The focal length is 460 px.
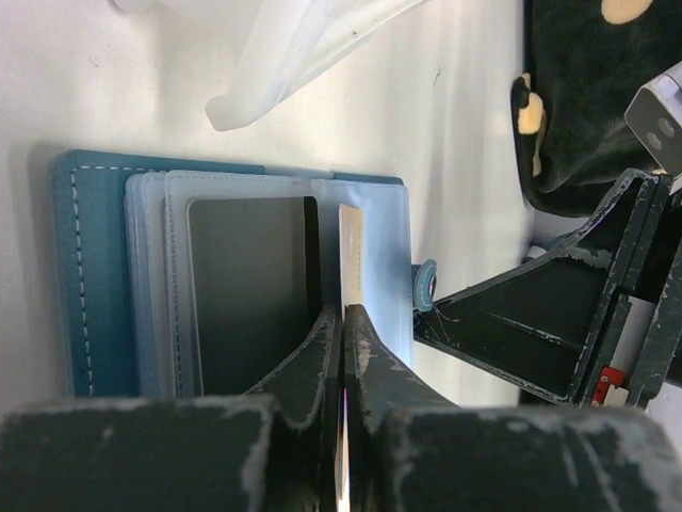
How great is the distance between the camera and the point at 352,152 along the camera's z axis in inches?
7.27

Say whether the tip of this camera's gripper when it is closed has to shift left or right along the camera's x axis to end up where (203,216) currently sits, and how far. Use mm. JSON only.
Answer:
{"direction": "left", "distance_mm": 33}

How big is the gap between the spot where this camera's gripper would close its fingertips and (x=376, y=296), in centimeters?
3.9

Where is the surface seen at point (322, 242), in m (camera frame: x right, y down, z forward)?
(-0.006, -0.004, 0.151)

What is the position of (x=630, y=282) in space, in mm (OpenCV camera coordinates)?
(112, 10, 175)

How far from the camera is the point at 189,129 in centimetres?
11.5

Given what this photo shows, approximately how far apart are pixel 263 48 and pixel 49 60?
0.144ft

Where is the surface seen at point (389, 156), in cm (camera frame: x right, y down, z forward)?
(2.3, -4.6, 21.3)

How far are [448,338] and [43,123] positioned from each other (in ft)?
0.57

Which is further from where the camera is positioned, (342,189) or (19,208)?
(342,189)

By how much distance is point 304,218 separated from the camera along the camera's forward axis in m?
0.14

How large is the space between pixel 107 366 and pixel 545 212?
0.50 m

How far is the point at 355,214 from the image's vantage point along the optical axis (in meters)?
0.17

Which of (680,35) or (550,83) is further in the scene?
(550,83)

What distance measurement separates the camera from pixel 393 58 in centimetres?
21.5

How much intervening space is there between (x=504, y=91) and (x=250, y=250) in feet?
1.20

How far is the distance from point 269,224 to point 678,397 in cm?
63.4

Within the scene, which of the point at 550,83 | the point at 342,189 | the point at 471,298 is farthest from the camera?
the point at 550,83

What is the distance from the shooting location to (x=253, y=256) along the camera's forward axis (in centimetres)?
12.2

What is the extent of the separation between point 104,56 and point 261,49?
0.139 feet

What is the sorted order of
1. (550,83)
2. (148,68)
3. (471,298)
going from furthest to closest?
1. (550,83)
2. (471,298)
3. (148,68)

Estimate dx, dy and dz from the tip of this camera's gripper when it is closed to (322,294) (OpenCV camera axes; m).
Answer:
(-0.007, -0.006, 0.002)

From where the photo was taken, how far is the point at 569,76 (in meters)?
0.43

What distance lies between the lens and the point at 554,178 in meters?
0.47

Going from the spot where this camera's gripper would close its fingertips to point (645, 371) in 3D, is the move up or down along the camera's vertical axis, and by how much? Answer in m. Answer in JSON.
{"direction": "down", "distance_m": 0.023}

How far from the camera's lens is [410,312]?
0.21m

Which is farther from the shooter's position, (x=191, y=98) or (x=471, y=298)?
(x=471, y=298)
